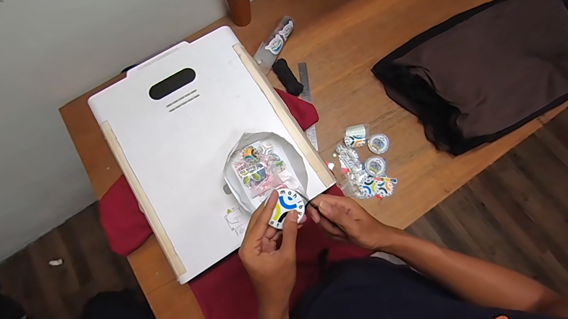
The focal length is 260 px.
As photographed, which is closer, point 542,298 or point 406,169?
point 542,298

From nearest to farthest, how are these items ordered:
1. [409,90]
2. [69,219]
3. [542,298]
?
[542,298] < [409,90] < [69,219]

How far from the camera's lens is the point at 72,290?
145.6cm

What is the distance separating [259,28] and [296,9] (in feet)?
0.483

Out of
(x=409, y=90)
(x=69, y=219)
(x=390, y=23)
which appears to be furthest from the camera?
(x=69, y=219)

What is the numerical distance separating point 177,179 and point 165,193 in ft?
0.133

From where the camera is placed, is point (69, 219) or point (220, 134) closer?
point (220, 134)

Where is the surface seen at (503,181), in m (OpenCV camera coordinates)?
(1.330, 0.136, 1.545)

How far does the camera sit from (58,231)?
150.9cm

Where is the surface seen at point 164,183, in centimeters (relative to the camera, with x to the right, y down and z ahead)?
(-27.3, 5.5, 58.2)

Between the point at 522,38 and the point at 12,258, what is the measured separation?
255.4 centimetres

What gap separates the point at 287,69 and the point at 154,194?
0.534m

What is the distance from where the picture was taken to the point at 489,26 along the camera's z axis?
0.762 m

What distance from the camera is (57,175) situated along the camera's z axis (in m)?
1.549

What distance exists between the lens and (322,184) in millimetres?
575

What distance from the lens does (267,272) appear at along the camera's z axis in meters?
0.340

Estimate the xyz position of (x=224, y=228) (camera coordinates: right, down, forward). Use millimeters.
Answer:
(-128, 150, 554)

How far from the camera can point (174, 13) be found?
2.750ft

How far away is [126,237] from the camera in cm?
68.7

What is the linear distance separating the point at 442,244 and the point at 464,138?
1047mm

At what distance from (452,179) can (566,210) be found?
1.438m

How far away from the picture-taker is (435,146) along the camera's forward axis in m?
0.760

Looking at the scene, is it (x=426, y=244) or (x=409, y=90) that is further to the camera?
(x=409, y=90)
